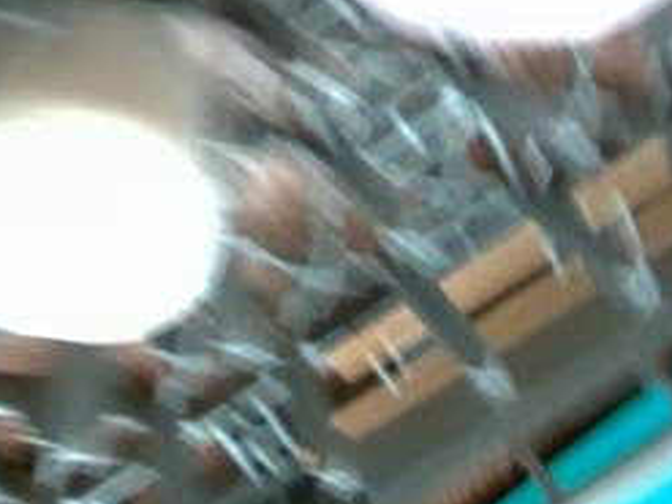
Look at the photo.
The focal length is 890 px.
Along the camera's viewing axis, the spot at pixel <178, 377> is 33cm out.
The distance from the camera to the spot at pixel <376, 311> is 33cm.
The distance from the camera to the spot at pixel <229, 257> is 31cm.
The spot at pixel <96, 486> and the spot at pixel <278, 279> sit about 10cm from each other.
The straight-line distance between the spot at pixel <376, 311> and the spot at pixel <191, 412> is 8cm.
Measured from the camera, the spot at pixel <278, 279> is 32cm away.
Seen from the camera, the spot at pixel <4, 219> lies at a depth of 18cm.
